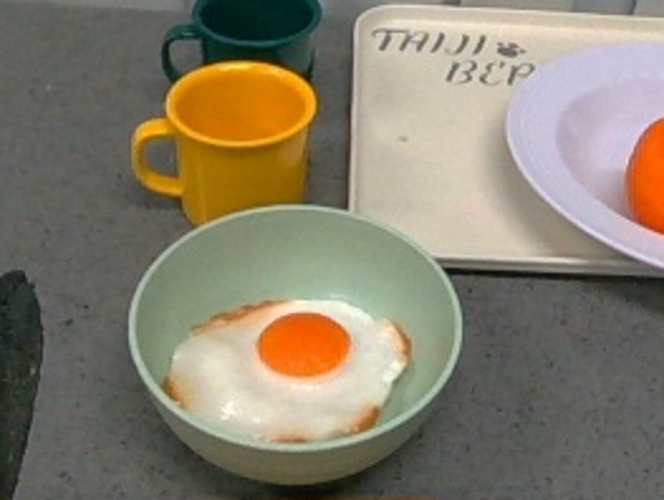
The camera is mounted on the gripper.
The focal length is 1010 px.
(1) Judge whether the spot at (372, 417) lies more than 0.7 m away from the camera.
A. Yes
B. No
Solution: B
